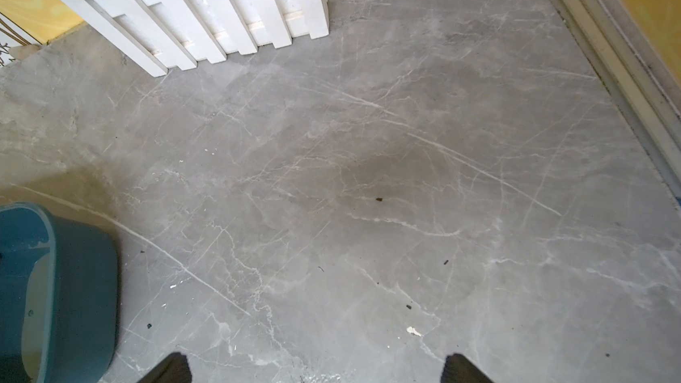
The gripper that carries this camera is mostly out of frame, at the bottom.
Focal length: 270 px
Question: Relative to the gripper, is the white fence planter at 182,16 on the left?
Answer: Yes

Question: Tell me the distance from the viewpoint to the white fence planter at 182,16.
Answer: It's roughly 24 centimetres from the lens.

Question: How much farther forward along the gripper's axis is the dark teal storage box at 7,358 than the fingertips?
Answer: 12 centimetres.

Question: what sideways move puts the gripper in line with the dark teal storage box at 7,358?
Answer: It comes to 31 centimetres left.

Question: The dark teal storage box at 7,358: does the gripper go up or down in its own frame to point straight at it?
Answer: It's down.

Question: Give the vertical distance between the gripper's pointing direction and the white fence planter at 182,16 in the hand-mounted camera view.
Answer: Approximately 12 centimetres up.

